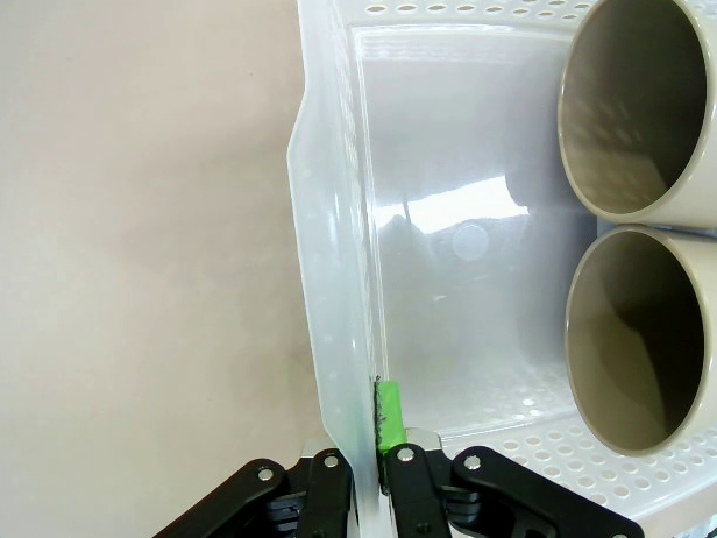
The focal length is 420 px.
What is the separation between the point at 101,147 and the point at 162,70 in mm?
46

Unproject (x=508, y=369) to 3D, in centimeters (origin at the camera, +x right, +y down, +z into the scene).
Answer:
(7.2, 4.8, 19.0)

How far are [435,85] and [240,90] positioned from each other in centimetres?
8.1

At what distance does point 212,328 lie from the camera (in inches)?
7.35

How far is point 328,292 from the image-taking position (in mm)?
99

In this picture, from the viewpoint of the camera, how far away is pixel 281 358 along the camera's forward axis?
190mm

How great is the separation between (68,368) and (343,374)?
18.8 centimetres

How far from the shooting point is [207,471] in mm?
209

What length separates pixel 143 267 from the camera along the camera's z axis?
0.590 feet

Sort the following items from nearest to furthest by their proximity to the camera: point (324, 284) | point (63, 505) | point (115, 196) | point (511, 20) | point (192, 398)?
point (324, 284), point (511, 20), point (115, 196), point (192, 398), point (63, 505)

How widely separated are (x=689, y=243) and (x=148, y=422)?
25.9 cm

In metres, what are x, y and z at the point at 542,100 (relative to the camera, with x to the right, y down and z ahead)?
(0.079, -0.072, 0.160)

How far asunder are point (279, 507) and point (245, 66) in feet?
0.53

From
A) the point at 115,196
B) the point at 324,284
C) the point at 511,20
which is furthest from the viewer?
the point at 115,196

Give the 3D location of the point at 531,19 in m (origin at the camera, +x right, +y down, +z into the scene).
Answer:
(0.072, -0.105, 0.144)

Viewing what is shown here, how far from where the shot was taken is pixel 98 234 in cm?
17.6

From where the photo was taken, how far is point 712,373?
0.09m

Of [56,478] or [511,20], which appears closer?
[511,20]

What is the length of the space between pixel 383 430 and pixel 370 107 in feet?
0.39

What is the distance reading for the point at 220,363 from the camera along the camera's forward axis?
7.53 inches

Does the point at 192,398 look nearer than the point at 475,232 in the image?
No

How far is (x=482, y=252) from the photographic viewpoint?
0.18 m

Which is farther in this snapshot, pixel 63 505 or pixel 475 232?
pixel 63 505
